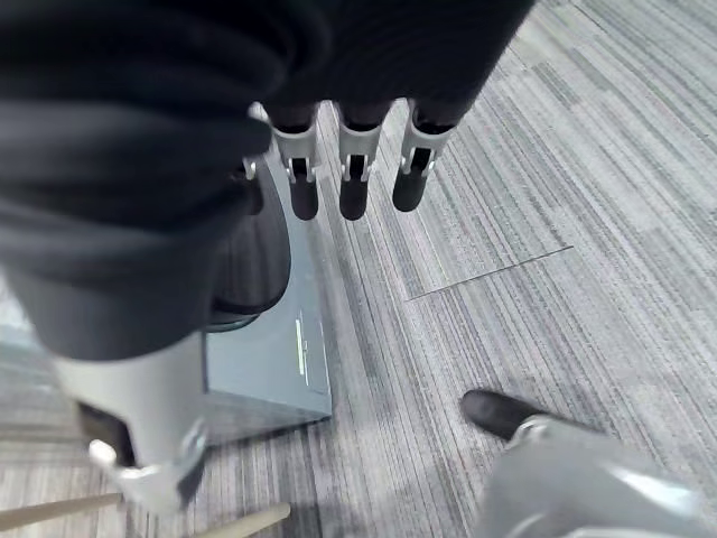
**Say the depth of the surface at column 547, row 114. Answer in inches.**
Roughly 27.1 in.

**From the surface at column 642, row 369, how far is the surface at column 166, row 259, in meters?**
Just about 0.594 m.

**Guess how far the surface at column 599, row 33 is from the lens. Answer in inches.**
Maybe 28.9 in.

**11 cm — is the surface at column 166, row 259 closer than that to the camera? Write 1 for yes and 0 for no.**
1

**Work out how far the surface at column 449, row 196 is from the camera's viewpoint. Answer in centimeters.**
Looks like 68.7 cm.

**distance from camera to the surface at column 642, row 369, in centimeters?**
46.6 cm or so.

